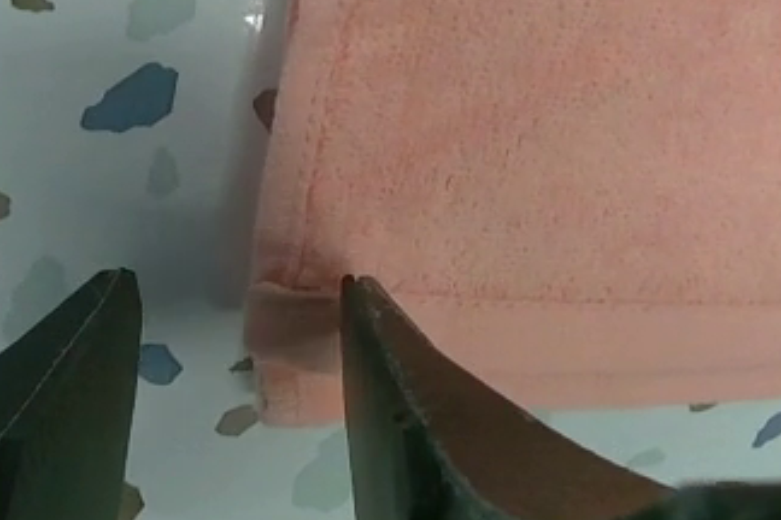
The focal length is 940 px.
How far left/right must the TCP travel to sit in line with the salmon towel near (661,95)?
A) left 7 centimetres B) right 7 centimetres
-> B
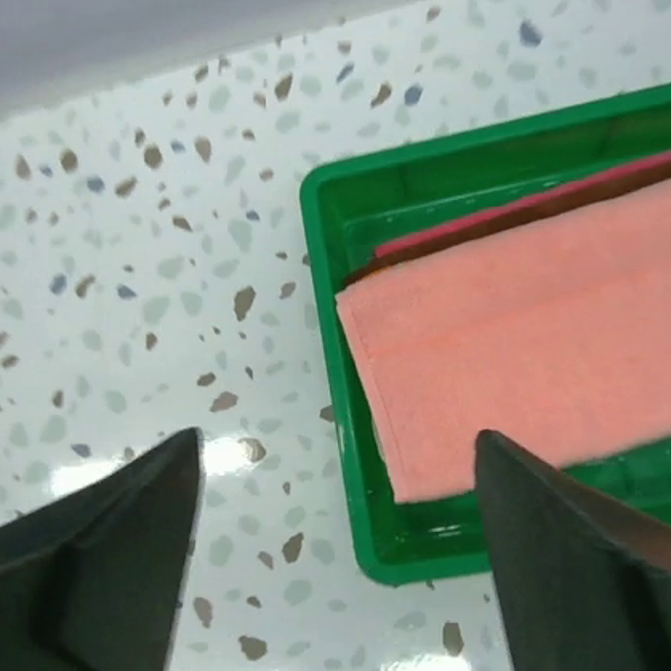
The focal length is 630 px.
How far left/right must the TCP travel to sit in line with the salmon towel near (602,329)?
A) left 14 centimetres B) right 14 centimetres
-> B
